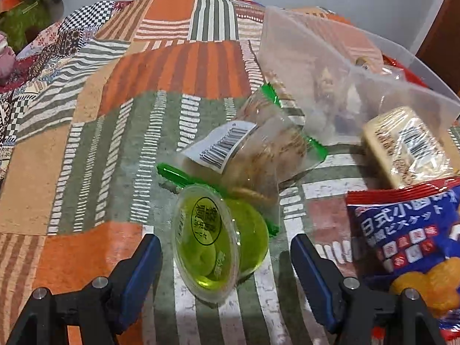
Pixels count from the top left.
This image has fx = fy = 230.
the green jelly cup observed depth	4 inches
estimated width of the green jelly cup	2 inches
